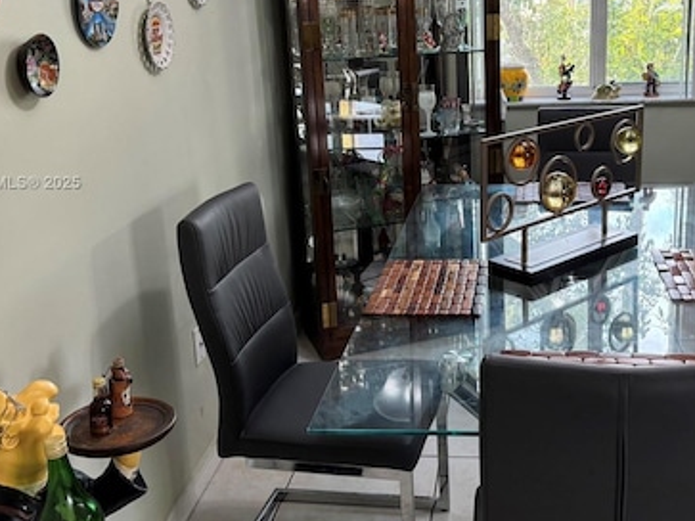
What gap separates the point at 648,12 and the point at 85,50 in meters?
2.50

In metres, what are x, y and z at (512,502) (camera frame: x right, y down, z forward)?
(0.24, 0.36, 1.22)

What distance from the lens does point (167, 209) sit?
225 centimetres

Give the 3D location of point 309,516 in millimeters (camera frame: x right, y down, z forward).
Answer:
(-100, 718, 2412)

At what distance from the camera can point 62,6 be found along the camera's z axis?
5.58 feet

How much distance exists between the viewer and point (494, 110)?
3112mm

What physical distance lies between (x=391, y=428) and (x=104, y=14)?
1102 millimetres

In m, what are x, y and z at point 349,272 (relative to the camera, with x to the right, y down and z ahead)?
(0.01, 0.05, 3.26)

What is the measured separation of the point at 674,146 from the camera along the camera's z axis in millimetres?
3411

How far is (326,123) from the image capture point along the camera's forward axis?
120 inches

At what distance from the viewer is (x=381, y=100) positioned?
10.2ft

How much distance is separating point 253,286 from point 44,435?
81cm

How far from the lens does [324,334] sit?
325 centimetres

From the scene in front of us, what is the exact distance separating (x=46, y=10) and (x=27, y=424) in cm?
80

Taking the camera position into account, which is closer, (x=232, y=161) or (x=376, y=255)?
(x=232, y=161)

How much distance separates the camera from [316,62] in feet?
9.65

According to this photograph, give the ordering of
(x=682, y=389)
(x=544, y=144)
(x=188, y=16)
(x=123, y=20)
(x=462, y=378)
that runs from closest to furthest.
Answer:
(x=682, y=389) → (x=462, y=378) → (x=123, y=20) → (x=188, y=16) → (x=544, y=144)

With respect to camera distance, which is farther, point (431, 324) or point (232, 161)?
point (232, 161)

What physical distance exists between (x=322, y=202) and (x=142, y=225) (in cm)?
111

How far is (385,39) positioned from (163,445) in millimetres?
1637

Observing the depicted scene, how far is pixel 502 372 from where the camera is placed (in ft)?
3.72

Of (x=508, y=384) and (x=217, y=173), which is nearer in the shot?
(x=508, y=384)

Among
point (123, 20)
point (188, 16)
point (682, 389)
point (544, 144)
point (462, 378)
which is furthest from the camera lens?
point (544, 144)
